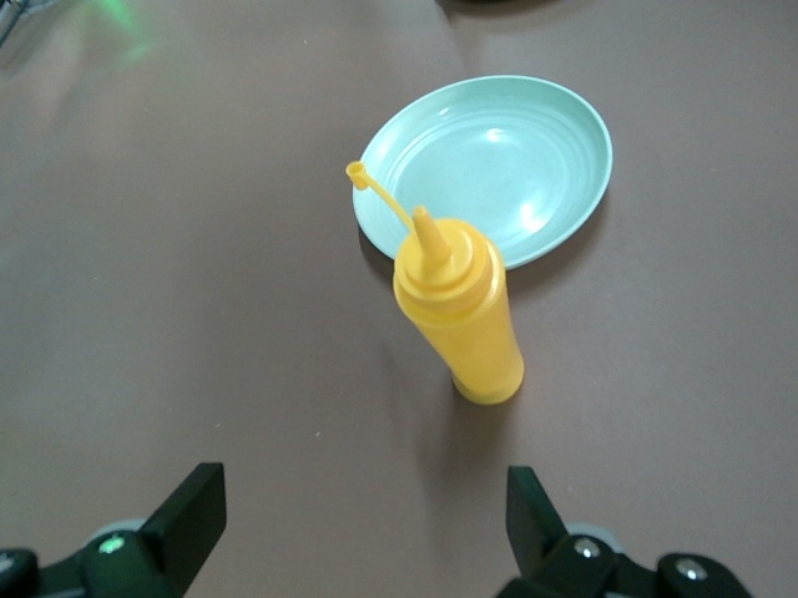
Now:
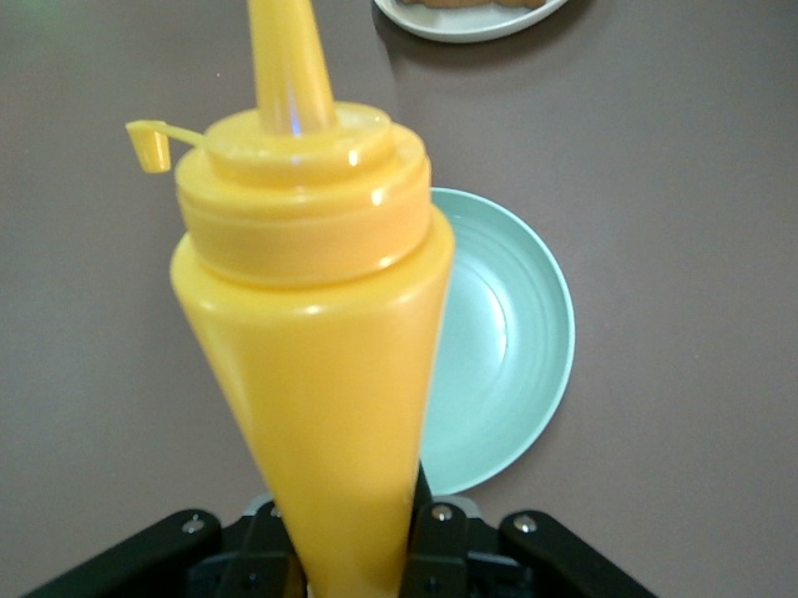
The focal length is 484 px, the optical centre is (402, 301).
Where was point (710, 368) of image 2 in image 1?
[725, 179]
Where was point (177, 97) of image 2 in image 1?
[271, 59]
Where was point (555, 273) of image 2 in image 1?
[592, 119]
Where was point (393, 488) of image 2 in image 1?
moved
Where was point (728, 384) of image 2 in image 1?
[742, 188]
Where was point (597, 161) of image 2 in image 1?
[620, 59]
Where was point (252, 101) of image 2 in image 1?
[334, 54]
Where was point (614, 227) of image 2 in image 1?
[637, 99]
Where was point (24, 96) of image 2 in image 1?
[143, 73]
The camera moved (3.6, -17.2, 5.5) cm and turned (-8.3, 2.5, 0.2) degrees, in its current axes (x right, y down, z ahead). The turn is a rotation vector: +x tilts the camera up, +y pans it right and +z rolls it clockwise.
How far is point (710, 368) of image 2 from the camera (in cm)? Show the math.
Match in image 1: (725, 179)
Lens distortion: small
Without the rotation = (725, 179) rotated by (8.3, -2.5, -0.2) degrees = (709, 105)
Parallax in y = 105 - 368 = -263 px
Pixels from centre = 105 - 301 = -196 px
Depth = (focal length * move down - pixels from centre * move ahead) / parallax = (484 * (-17.2) - (-196) * 5.5) / (-263) = (-8324.8 - (-1078)) / (-263) = -7246.8 / (-263) = 27.6 cm
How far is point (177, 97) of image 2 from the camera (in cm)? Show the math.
Match in image 1: (271, 59)
Lens distortion: small
Without the rotation = (271, 59) rotated by (8.3, -2.5, -0.2) degrees = (234, -40)
Parallax in y = -40 - 97 = -137 px
Pixels from centre = -40 - 301 = -341 px
Depth = (focal length * move down - pixels from centre * move ahead) / parallax = (484 * (-17.2) - (-341) * 5.5) / (-137) = (-8324.8 - (-1875.5)) / (-137) = -6449.3 / (-137) = 47.1 cm
